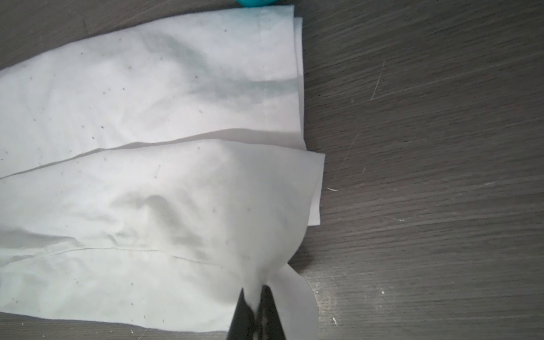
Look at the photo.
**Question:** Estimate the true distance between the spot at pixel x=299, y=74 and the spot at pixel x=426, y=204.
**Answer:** About 12.5 cm

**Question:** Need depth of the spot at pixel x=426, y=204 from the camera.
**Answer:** About 15.8 cm

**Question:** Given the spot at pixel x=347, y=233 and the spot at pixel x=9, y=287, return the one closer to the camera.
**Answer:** The spot at pixel x=347, y=233

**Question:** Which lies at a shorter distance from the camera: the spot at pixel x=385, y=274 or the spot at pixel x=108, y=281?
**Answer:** The spot at pixel x=385, y=274

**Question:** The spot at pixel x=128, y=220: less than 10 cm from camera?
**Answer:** No

